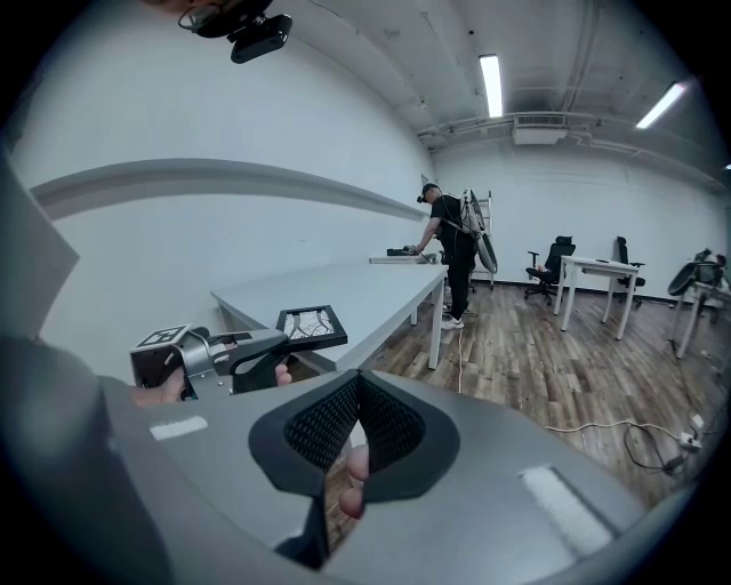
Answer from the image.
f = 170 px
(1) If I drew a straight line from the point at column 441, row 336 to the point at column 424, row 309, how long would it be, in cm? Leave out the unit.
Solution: 66.9
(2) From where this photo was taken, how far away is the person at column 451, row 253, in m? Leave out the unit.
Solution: 1.504
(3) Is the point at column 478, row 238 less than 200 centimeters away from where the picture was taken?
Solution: Yes.
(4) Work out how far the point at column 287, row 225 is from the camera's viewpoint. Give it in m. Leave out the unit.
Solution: 1.135
